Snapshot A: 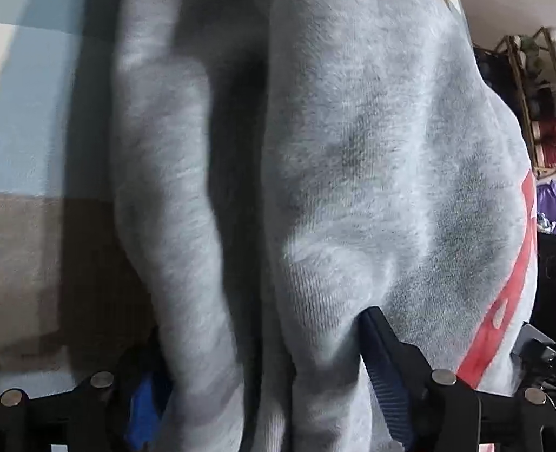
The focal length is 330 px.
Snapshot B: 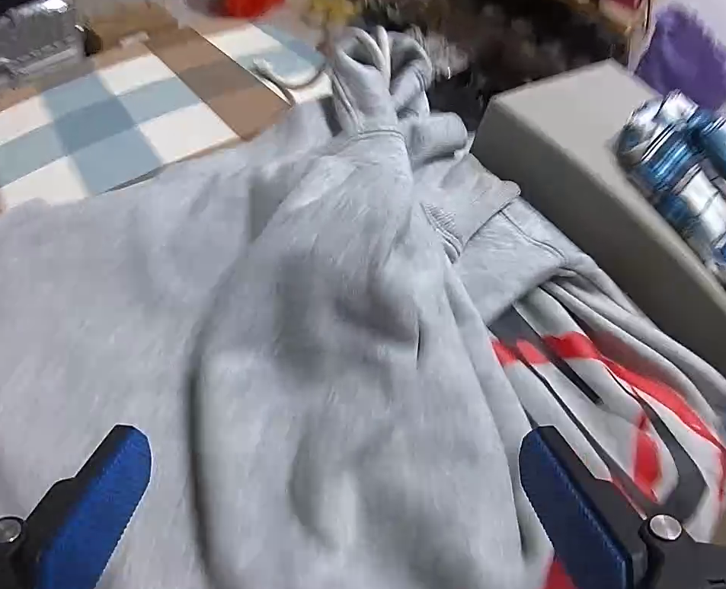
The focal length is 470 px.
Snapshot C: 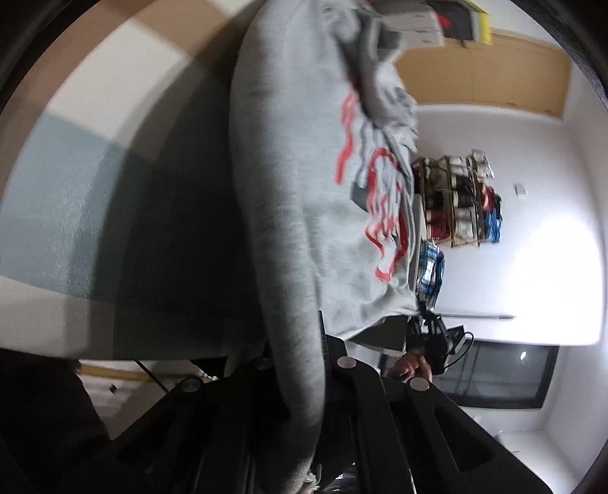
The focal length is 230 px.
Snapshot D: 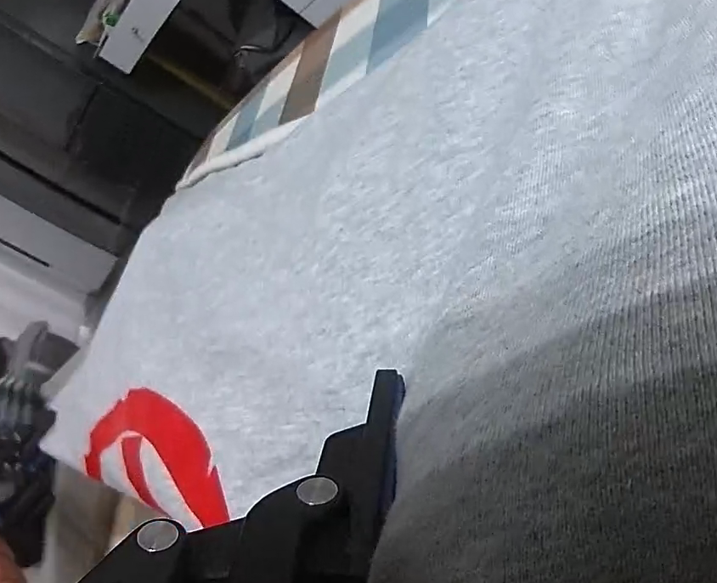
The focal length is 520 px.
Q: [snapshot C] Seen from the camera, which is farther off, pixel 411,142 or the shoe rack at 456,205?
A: the shoe rack at 456,205
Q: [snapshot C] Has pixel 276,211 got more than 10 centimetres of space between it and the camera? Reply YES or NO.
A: NO
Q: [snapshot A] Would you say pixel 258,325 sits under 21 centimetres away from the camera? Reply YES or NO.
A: YES
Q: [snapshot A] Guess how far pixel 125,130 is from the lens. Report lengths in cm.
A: 8.6 centimetres
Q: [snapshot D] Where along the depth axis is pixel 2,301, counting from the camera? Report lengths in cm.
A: 280.1 centimetres
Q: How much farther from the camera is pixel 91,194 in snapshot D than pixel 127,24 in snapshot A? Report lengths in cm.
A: 220.6 centimetres
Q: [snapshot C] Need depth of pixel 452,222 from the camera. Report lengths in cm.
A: 120.9 centimetres
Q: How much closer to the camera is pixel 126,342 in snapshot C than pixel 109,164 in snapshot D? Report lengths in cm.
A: 187.8 centimetres
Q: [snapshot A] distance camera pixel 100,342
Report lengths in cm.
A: 9.8 centimetres
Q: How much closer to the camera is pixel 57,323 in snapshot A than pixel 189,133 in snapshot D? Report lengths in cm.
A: 166.6 centimetres
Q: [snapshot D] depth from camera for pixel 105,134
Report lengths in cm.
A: 179.9 centimetres
